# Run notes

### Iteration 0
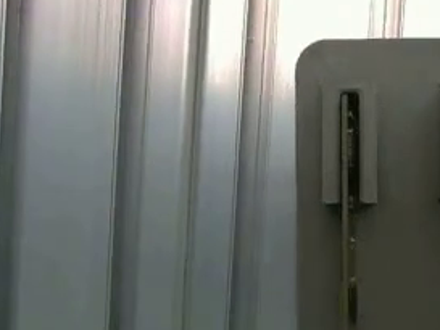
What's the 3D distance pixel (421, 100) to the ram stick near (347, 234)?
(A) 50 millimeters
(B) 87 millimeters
(A) 50 millimeters
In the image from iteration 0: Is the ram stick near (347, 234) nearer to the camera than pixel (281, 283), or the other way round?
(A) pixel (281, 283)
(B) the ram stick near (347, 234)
(B) the ram stick near (347, 234)

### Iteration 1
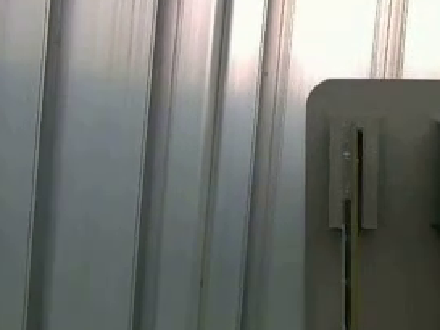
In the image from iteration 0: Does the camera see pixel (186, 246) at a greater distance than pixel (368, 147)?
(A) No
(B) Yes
(B) Yes

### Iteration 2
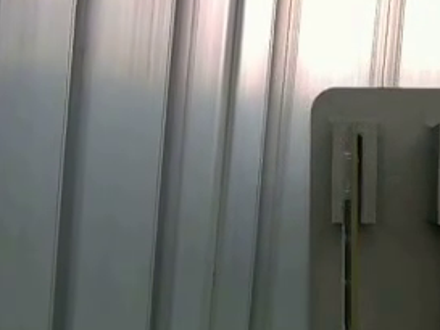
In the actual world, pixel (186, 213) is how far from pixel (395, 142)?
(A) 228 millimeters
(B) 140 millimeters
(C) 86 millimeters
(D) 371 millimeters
(C) 86 millimeters
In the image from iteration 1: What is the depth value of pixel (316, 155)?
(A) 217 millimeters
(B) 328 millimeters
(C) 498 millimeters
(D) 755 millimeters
(A) 217 millimeters
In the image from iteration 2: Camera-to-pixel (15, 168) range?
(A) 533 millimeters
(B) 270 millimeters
(B) 270 millimeters
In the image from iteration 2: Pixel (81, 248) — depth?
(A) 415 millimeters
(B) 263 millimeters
(B) 263 millimeters
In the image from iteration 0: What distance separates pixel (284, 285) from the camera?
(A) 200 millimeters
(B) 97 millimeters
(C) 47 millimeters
(A) 200 millimeters
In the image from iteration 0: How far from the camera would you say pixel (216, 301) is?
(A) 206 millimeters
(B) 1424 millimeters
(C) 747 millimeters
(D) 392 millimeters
(A) 206 millimeters
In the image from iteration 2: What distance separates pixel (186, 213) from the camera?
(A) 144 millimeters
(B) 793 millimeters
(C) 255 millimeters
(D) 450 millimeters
(C) 255 millimeters
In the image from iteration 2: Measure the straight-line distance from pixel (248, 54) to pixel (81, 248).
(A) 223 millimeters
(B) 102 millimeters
(B) 102 millimeters
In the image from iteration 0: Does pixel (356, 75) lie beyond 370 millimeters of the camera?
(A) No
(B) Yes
(A) No
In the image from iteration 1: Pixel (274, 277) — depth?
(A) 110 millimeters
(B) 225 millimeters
(B) 225 millimeters
